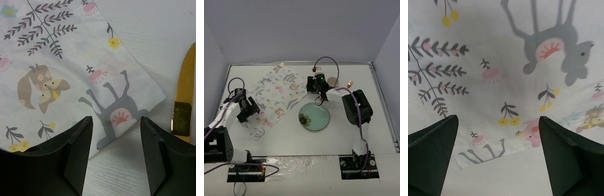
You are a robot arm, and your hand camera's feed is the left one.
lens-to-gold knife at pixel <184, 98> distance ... 171 mm
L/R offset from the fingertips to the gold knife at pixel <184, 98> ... right by 73 mm
